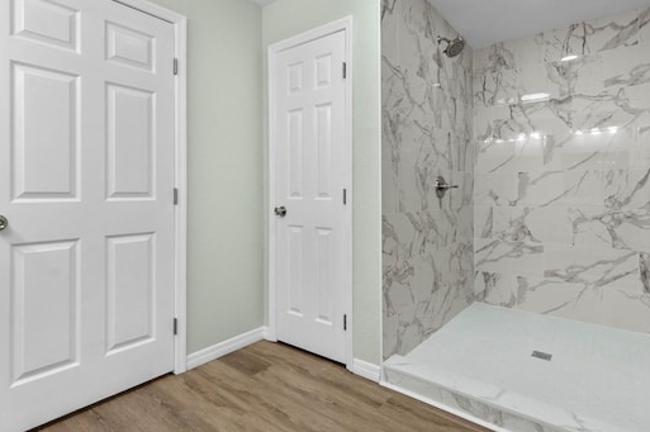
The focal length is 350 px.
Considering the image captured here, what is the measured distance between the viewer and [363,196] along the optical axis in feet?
6.91

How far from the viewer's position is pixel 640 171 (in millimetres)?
2487

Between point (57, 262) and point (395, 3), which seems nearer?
point (57, 262)

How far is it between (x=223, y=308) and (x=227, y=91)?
1490mm

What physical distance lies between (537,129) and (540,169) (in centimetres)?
34

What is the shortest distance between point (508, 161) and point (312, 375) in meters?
2.47

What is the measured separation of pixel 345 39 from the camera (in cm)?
211

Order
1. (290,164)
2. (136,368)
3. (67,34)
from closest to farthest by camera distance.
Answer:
1. (67,34)
2. (136,368)
3. (290,164)

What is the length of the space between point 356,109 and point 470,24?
1533 mm

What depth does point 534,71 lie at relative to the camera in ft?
9.51

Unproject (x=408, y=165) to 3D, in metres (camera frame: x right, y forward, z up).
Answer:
(0.56, 2.26, 0.34)

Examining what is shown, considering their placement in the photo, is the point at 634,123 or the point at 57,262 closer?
the point at 57,262

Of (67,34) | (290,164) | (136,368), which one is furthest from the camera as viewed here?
(290,164)

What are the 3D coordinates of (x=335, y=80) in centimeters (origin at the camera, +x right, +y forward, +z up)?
(7, 218, 87)

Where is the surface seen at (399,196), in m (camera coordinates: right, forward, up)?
(0.48, 2.18, 0.12)

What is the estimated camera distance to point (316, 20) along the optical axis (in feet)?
7.43

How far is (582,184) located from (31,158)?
362 cm

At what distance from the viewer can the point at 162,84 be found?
81.0 inches

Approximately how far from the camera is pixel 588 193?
2715 millimetres

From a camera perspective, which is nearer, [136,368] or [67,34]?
[67,34]

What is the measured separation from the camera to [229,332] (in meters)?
2.48

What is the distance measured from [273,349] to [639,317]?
2.74m

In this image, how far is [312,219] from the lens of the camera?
2371 millimetres
